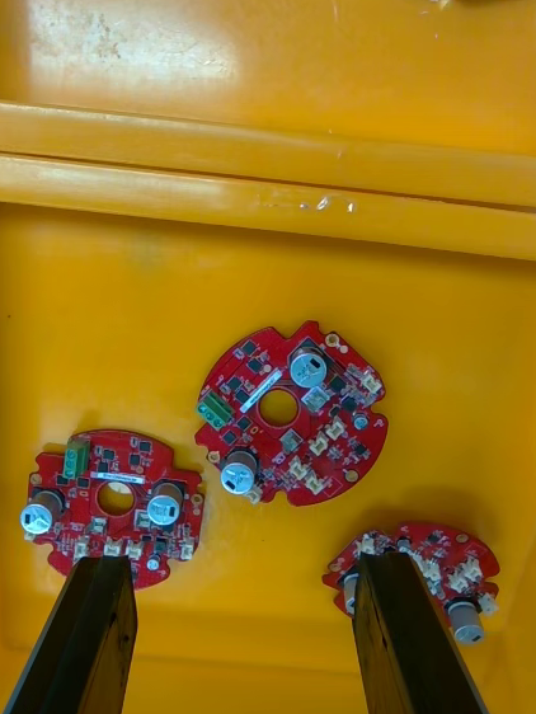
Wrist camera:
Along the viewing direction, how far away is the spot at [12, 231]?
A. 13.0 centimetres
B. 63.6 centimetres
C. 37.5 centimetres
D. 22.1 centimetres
D

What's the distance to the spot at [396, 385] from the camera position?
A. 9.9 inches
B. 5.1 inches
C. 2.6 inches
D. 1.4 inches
A

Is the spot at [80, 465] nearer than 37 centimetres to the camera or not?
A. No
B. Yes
B

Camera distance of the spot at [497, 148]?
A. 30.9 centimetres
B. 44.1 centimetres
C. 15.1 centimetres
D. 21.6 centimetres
D

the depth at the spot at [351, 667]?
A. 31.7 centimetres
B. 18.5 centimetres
A

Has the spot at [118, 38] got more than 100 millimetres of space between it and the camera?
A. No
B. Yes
B

